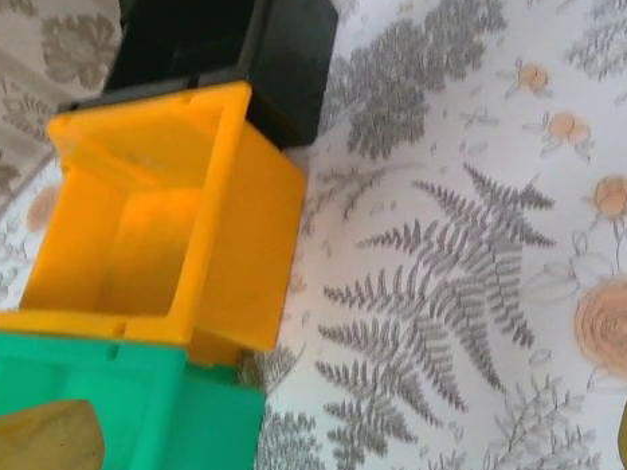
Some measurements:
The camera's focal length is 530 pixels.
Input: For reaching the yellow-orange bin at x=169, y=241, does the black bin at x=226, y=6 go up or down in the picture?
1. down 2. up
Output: 1
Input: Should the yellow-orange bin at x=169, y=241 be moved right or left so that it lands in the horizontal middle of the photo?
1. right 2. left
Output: 1
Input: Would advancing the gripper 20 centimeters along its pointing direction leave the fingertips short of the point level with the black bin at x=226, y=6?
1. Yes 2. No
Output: 1
